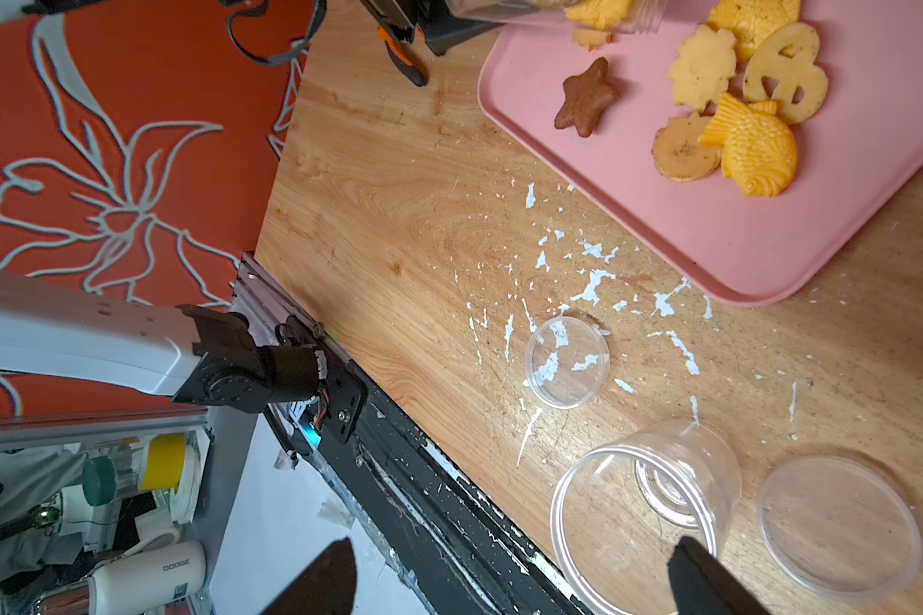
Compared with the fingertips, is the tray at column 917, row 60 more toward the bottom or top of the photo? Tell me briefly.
The tray at column 917, row 60 is nearer the top of the photo than the fingertips.
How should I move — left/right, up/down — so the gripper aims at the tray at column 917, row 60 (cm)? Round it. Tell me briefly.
Adjust 20 cm to the right and 12 cm up.
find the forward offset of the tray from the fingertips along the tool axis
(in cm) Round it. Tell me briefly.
17 cm forward.
